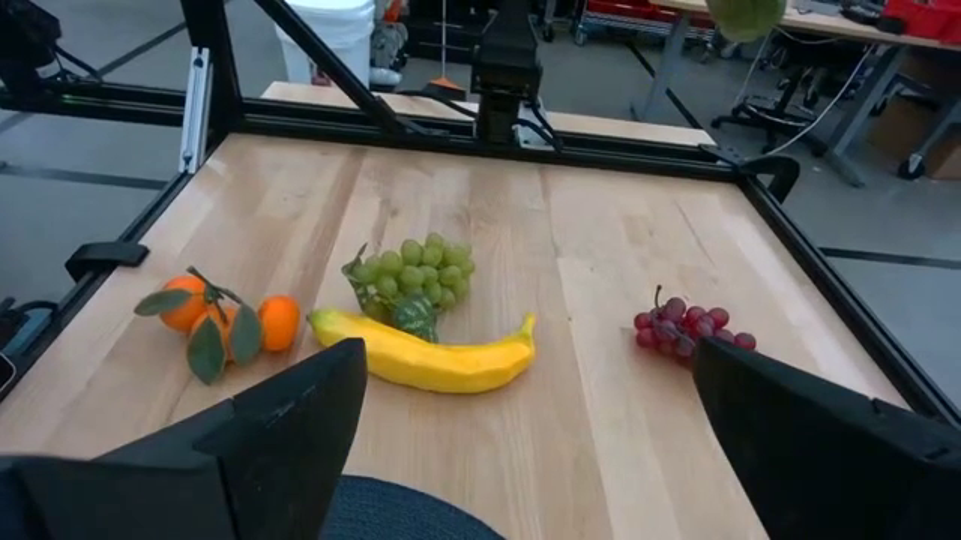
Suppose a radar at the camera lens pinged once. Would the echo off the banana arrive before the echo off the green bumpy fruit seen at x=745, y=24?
no

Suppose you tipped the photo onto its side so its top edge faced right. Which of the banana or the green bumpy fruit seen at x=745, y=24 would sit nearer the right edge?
the green bumpy fruit

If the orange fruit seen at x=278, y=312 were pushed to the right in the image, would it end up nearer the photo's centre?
yes

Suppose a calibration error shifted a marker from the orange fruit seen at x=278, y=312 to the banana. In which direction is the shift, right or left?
right

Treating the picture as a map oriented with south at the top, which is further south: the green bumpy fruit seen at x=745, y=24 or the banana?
the green bumpy fruit

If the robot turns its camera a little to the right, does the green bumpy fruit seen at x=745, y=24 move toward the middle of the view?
yes

